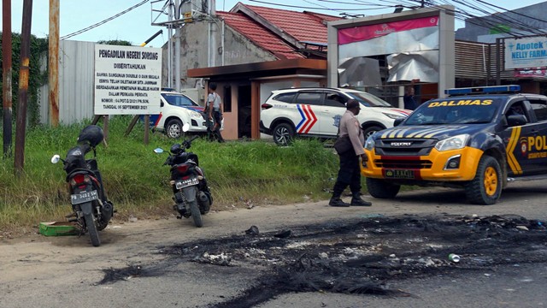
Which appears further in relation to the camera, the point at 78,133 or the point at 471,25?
the point at 471,25

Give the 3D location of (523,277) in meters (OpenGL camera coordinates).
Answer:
(2.11, -1.04, -5.82)

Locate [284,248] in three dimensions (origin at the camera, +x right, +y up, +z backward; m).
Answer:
(0.11, -0.96, -7.04)

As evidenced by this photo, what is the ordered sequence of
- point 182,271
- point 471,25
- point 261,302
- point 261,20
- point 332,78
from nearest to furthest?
1. point 261,302
2. point 182,271
3. point 332,78
4. point 261,20
5. point 471,25

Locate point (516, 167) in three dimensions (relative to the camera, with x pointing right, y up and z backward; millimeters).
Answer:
(3957, -216, -11227)

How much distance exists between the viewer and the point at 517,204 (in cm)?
1062

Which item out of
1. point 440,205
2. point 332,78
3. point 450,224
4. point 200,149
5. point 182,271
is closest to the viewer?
point 182,271

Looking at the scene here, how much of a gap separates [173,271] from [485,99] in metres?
7.07

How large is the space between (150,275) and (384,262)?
2.10m

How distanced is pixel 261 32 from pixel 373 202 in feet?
66.2

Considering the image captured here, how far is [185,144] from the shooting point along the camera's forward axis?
8.88m

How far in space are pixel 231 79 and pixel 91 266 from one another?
19571 millimetres

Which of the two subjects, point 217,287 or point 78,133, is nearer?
point 217,287

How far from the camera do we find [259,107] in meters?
24.7

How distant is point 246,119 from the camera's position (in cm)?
2552

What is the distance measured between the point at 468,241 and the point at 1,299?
459 centimetres

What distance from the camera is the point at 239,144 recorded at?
13.4 m

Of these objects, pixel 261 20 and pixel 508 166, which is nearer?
pixel 508 166

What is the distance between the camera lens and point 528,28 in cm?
3306

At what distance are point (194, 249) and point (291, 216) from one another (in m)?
2.55

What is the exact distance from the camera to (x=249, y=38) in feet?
92.7

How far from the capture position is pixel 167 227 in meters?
8.69

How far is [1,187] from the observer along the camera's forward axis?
8.77m
